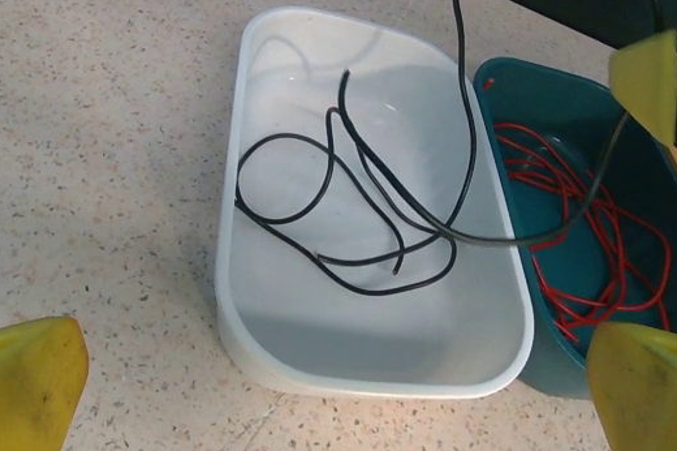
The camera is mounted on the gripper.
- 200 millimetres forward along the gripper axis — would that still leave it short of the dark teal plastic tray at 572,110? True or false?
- True
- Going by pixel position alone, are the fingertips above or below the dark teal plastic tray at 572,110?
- Below
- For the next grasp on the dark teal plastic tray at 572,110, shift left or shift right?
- Right
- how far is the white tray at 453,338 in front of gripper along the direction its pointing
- 151 millimetres
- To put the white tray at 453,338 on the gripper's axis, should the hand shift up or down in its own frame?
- Down
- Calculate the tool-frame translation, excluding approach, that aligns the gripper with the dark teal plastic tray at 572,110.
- 200 millimetres to the right / 82 millimetres down
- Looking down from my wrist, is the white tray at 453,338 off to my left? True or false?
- False
